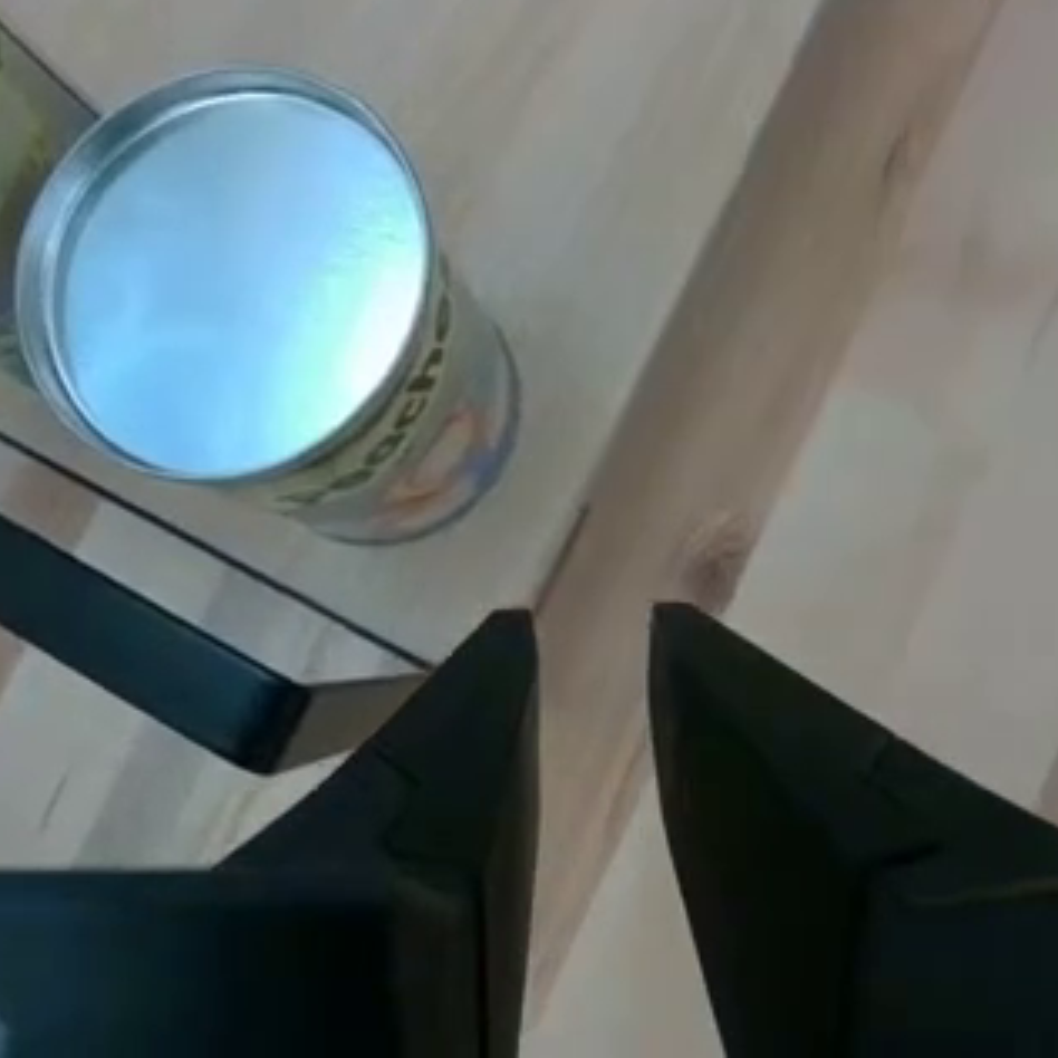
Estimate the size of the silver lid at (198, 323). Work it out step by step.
True size ≈ 6.7 cm
Edge pixels: (130, 461), (319, 84)
Size in the image = √((319 - 130)² + (461 - 84)²) = 422 px
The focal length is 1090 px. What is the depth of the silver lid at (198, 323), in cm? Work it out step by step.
Depth = focal length × true size / size in the image = 1090 × 6.7 / 422 = 17.3 cm
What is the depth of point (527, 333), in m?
0.260
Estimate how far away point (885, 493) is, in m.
0.285
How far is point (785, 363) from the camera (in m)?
0.295
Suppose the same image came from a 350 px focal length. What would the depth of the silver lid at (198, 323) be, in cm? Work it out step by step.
Depth = focal length × true size / size in the image = 350 × 6.7 / 422 = 5.6 cm
